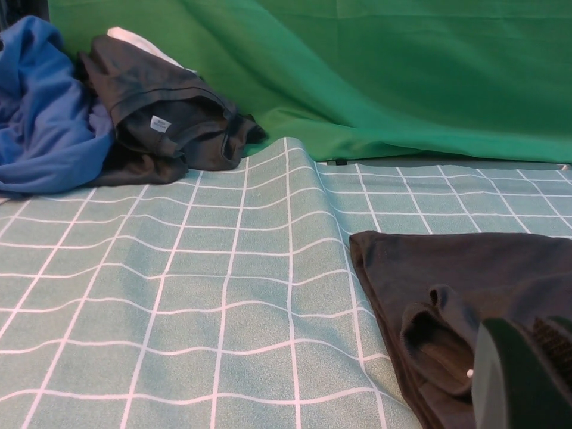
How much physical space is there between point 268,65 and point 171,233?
0.856 ft

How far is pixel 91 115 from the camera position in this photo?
55.5cm

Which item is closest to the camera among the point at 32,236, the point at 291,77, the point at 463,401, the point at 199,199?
the point at 463,401

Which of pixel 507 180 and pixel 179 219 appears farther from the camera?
pixel 507 180

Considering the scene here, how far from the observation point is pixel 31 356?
13.40 inches

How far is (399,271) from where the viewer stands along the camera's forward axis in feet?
1.392

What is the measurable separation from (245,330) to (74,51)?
0.439 meters

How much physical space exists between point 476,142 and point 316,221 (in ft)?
0.958

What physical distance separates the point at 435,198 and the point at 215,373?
1.055ft

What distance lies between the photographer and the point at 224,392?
0.318 metres

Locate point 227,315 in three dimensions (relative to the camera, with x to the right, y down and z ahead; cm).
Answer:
(-4.1, 7.1, 37.7)

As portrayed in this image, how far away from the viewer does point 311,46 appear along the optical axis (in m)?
0.633

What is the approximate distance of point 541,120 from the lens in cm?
66.3

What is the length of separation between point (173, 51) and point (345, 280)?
0.380 meters

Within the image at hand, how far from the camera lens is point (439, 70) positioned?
63.9cm

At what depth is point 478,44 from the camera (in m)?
0.625

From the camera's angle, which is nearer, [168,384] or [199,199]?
[168,384]

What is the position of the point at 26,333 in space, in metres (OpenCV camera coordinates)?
(-0.167, 0.077, 0.359)

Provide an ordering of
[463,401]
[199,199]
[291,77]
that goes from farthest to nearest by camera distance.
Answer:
[291,77] > [199,199] > [463,401]

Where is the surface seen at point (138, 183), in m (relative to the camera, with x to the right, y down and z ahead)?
(-0.148, -0.031, 0.553)

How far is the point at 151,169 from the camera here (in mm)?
554

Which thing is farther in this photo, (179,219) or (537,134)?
(537,134)
